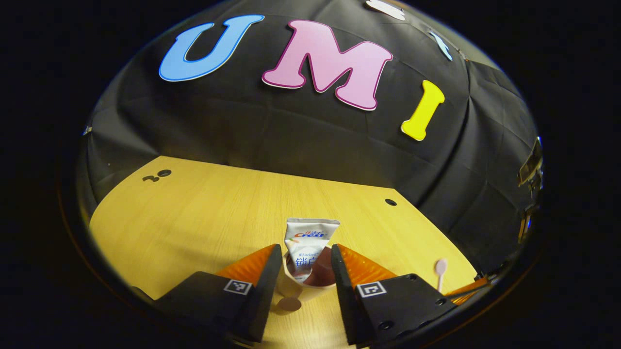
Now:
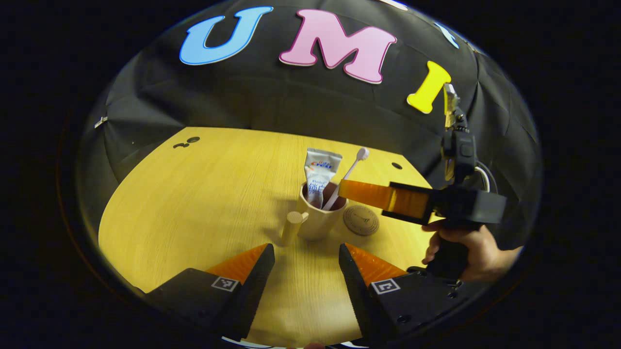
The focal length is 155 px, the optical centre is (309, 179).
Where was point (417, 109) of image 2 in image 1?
[411, 137]
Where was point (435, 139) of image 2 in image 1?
[428, 167]
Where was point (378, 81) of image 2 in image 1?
[372, 108]
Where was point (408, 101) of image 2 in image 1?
[403, 129]
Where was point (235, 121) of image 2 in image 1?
[210, 154]
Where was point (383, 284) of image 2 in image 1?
on the gripper
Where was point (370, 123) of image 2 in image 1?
[361, 157]
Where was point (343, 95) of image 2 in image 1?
[333, 126]
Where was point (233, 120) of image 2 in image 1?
[208, 152]
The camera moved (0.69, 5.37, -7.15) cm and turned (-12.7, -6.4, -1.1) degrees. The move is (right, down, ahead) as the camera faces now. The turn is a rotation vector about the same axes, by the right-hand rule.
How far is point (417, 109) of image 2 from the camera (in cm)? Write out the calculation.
Match in image 1: (411, 137)
Lens distortion: too large to triangulate
Estimated depth ≈ 47.0 cm
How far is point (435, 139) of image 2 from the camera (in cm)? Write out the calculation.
Match in image 1: (428, 167)
Lens distortion: too large to triangulate
Estimated depth ≈ 56.5 cm
